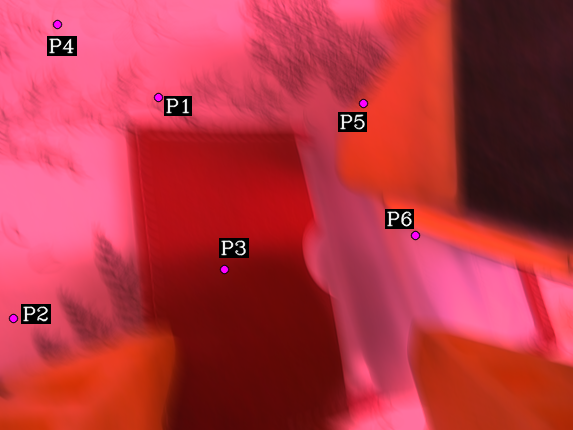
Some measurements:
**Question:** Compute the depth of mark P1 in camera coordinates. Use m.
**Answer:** I'd say 0.128 metres.

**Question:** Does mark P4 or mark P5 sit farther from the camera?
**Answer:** I think mark P4.

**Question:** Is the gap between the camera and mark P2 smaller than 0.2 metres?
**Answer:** yes

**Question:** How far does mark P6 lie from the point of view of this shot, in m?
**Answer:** It's about 0.140 metres away.

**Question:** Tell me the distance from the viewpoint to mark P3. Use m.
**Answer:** It's roughly 0.112 metres from the lens.

